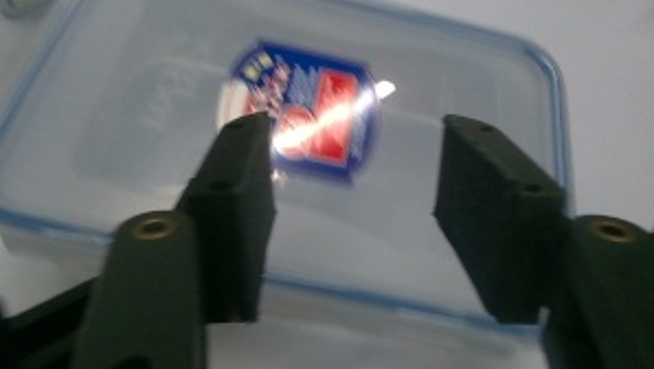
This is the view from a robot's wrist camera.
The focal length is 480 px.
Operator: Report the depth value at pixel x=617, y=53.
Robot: 30.1 cm
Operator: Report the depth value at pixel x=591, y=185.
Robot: 25.3 cm
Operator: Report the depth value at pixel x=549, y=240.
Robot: 8.2 cm
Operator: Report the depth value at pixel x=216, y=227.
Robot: 8.2 cm
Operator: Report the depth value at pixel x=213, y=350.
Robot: 18.8 cm
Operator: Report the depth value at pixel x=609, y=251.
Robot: 7.2 cm
